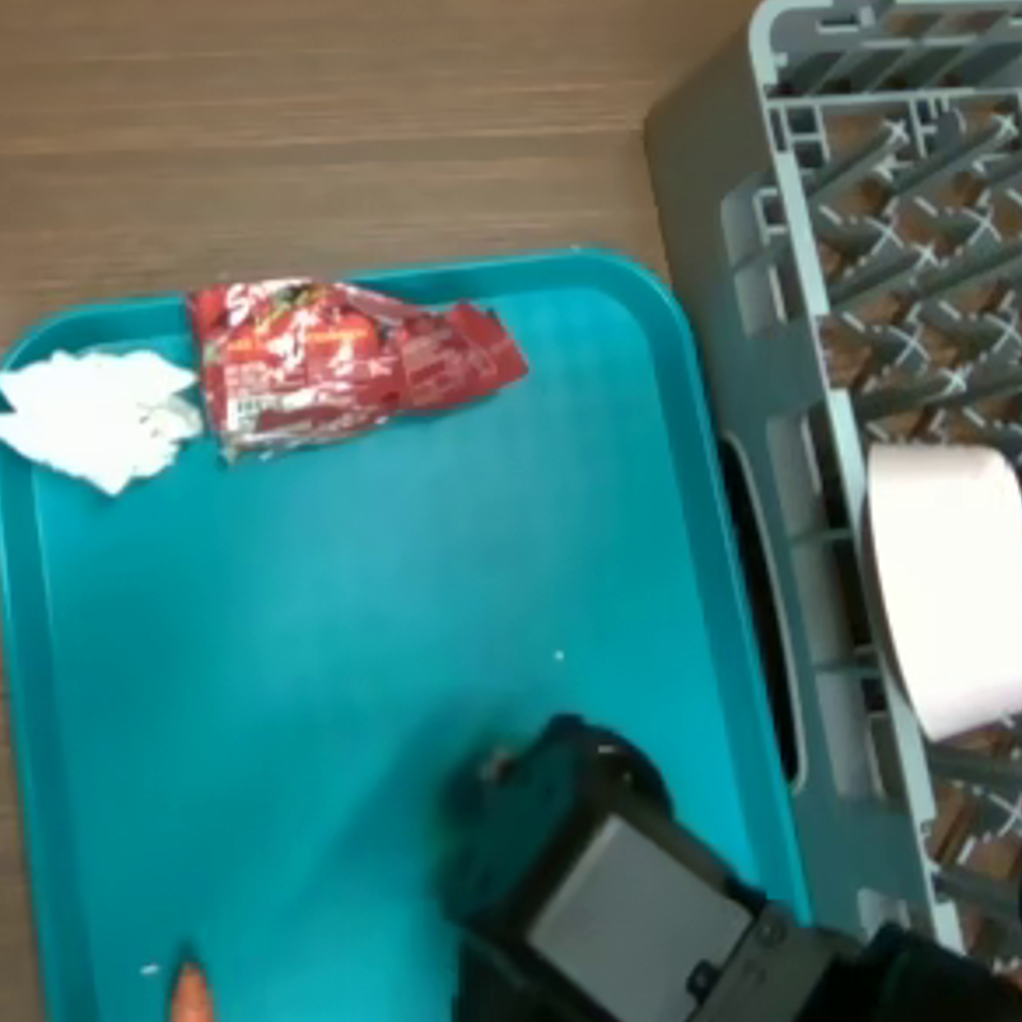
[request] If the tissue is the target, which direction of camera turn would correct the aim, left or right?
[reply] left
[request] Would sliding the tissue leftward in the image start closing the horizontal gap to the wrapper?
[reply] no
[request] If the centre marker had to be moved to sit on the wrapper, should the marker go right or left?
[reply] left
